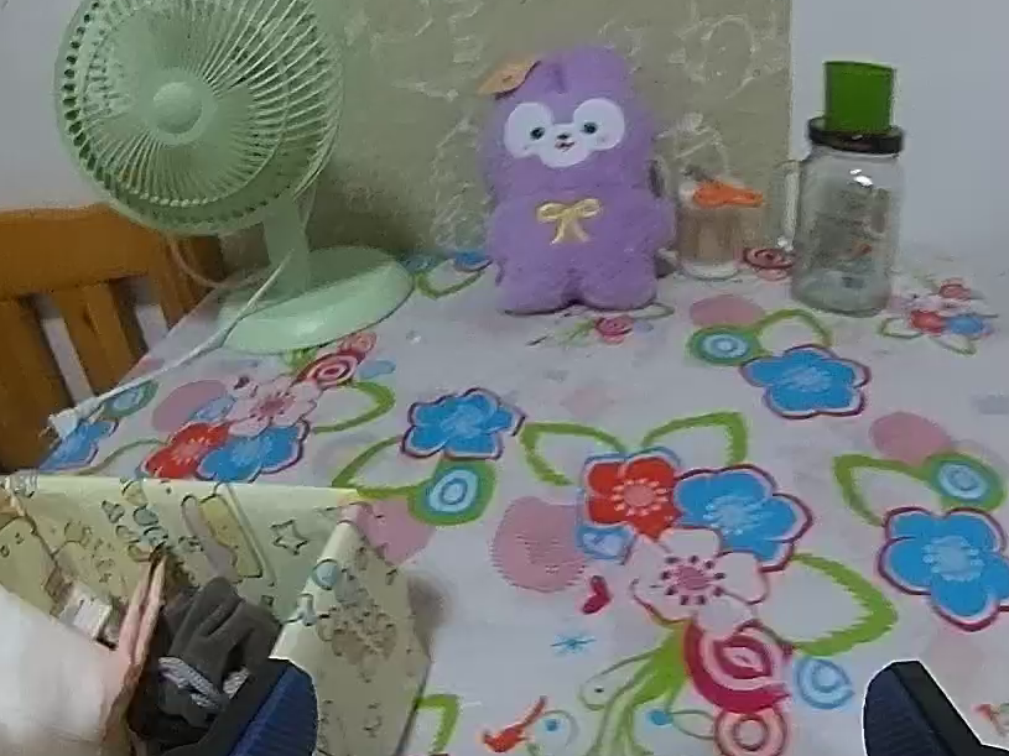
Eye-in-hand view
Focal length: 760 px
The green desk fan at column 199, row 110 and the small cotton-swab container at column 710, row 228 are 39.0 cm apart.
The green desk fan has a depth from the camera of 40.4 cm.
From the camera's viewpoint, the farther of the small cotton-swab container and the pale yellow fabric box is the small cotton-swab container.
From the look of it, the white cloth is 19.9 cm from the camera.
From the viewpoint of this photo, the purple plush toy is 53.6 cm away.
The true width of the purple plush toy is 12.8 cm.
